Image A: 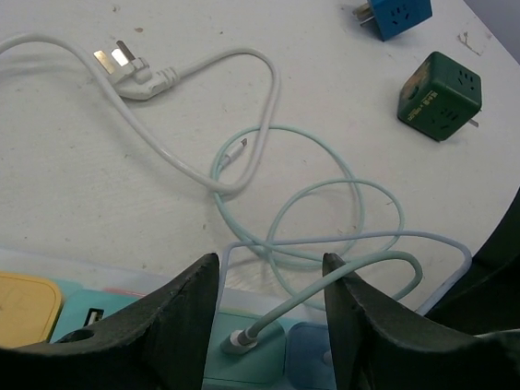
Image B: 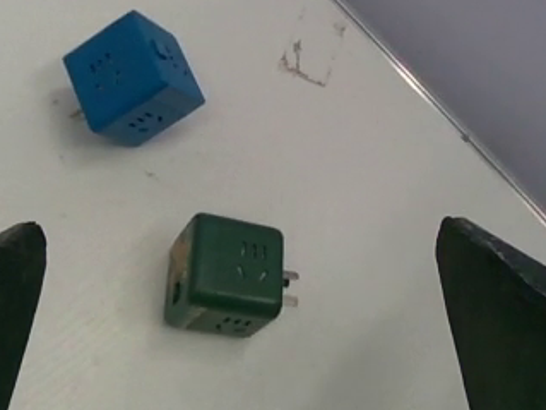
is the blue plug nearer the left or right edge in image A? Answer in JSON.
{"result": "right"}

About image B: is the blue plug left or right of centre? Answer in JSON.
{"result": "left"}

